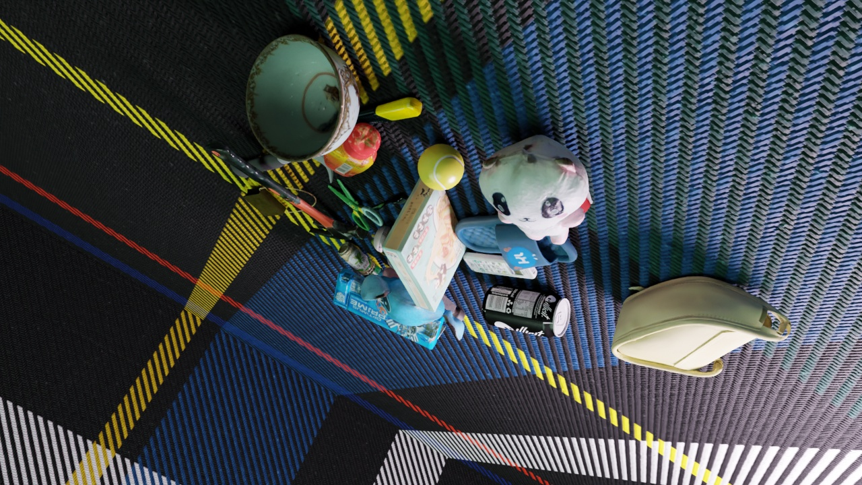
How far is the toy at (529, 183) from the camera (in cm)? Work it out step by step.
Edges: (495, 152), (579, 225)
Physical size across the view ~ 14.3 cm
Size in the image = sqrt((579 - 495)**2 + (225 - 152)**2) = 111 px
Focal length ~ 620 px
Depth = focal length * physical size / size in the image = 620 * 14.3 / 111 = 79.9 cm
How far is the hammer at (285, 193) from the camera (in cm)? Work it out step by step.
Edges: (209, 145), (360, 237)
Physical size across the view ~ 33.1 cm
Size in the image = sqrt((360 - 209)**2 + (237 - 145)**2) = 177 px
Depth = focal length * physical size / size in the image = 620 * 33.1 / 177 = 115.9 cm
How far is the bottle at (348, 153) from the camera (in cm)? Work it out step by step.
Edges: (334, 172), (378, 130)
Physical size across the view ~ 9.1 cm
Size in the image = sqrt((378 - 334)**2 + (172 - 130)**2) = 61 px
Depth = focal length * physical size / size in the image = 620 * 9.1 / 61 = 92.5 cm
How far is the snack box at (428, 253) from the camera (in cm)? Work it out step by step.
Edges: (448, 198), (404, 287)
Physical size across the view ~ 16.2 cm
Size in the image = sqrt((448 - 404)**2 + (287 - 198)**2) = 99 px
Depth = focal length * physical size / size in the image = 620 * 16.2 / 99 = 101.5 cm
